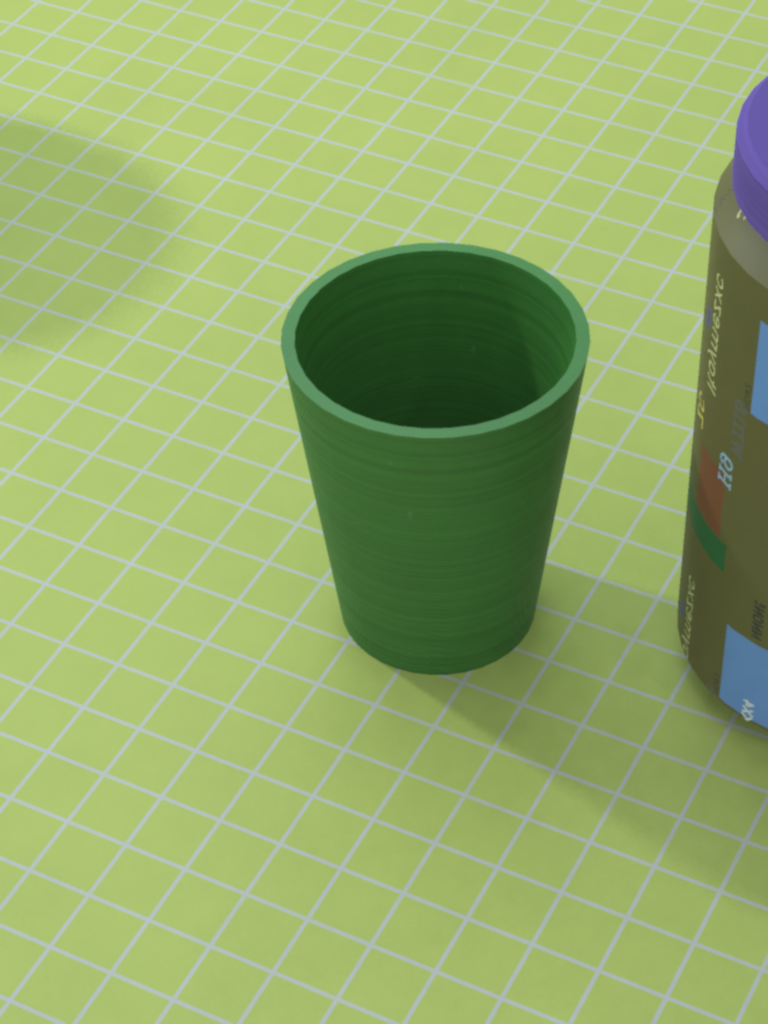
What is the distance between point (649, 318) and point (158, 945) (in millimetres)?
240

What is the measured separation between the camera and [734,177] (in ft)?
1.519

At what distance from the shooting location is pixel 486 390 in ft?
1.809

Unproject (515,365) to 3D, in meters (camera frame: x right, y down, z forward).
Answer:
(0.030, -0.034, 0.542)

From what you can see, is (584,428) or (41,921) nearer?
(41,921)

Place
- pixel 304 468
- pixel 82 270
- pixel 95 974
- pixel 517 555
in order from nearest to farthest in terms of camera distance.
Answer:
pixel 95 974
pixel 517 555
pixel 304 468
pixel 82 270

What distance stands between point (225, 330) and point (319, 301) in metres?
0.125

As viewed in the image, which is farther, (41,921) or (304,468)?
(304,468)

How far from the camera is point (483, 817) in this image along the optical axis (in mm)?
519

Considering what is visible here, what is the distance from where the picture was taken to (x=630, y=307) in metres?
0.649

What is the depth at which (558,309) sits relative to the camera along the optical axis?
0.521 m

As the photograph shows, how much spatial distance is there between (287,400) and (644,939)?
0.635 feet

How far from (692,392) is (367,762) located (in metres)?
0.153

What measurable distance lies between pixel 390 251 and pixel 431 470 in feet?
0.210

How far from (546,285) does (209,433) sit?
12.6 centimetres

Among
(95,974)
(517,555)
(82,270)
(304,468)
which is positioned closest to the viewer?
(95,974)

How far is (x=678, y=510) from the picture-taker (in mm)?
589

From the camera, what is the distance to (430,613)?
53.2 centimetres

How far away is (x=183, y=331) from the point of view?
64.6 centimetres

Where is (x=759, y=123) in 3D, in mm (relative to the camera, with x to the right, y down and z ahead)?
(73, -76, 458)

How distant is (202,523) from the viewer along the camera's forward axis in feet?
1.935

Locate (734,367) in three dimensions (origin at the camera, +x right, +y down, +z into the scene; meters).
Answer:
(0.071, -0.029, 0.474)

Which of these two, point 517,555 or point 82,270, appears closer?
point 517,555
